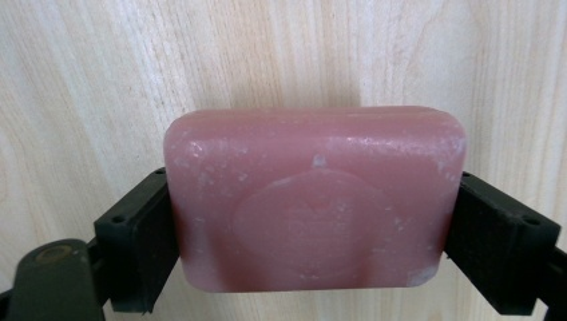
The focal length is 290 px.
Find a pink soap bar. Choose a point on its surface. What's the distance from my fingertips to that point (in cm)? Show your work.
Where the fingertips would meet: at (306, 177), depth ≈ 11.2 cm
Pink soap bar: at (313, 190), depth ≈ 6.5 cm
Forward = object depth - fingertip depth = 6.5 - 11.2 = -4.7 cm
Right of the fingertips ≈ -0.2 cm
Down from the fingertips ≈ 0.0 cm
Straight-line distance = sqrt(forward^2 + right^2 + down^2) = sqrt((-4.7)^2 + (-0.2)^2 + 0.0^2) = 4.7 cm
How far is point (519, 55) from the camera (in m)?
0.116
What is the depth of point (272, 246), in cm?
7.1
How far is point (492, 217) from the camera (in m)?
0.064
